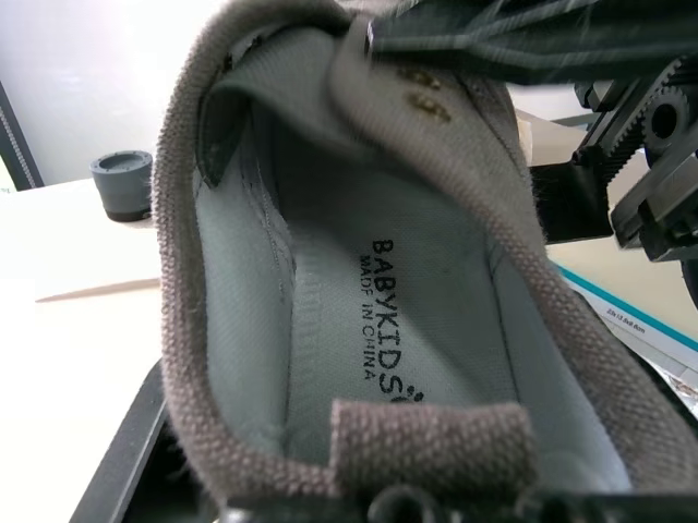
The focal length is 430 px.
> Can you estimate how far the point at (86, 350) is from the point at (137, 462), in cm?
The distance from the point at (137, 462) to the point at (86, 350) is 30.8 centimetres.
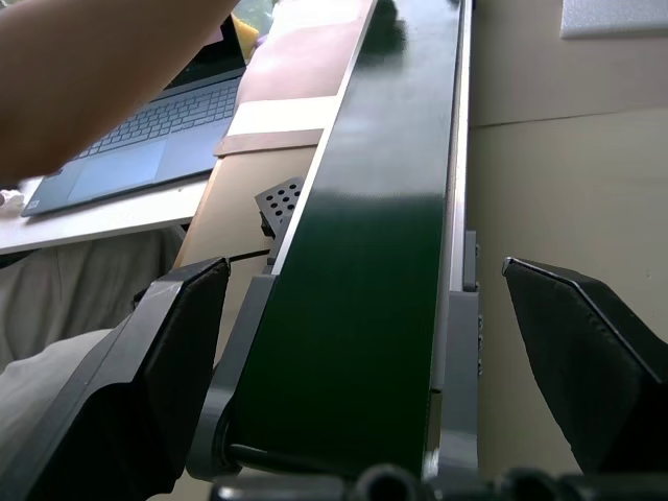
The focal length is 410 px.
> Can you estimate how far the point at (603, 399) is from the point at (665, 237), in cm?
The distance from the point at (665, 237) to the point at (603, 399) is 24.2 centimetres.
